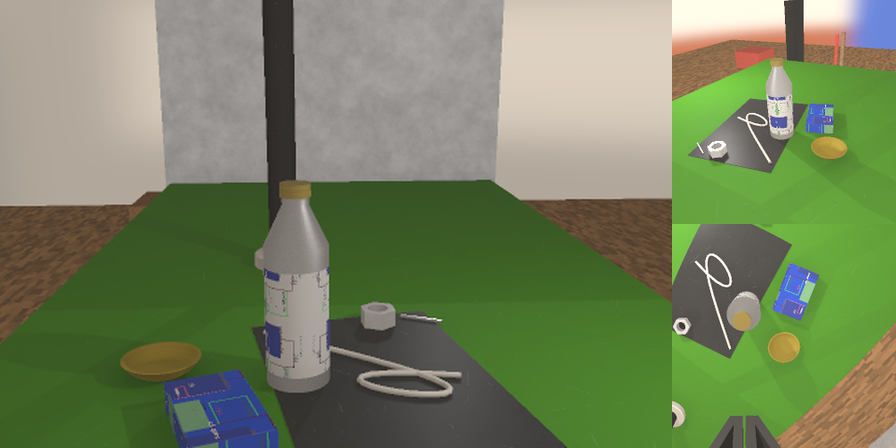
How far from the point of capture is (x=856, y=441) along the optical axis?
5.604ft

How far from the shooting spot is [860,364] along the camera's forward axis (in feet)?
4.918

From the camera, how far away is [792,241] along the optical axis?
524 millimetres

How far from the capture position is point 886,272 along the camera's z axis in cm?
57.1

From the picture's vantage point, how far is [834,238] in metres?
0.533

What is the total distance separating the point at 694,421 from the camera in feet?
2.072

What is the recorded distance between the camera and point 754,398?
63.0cm
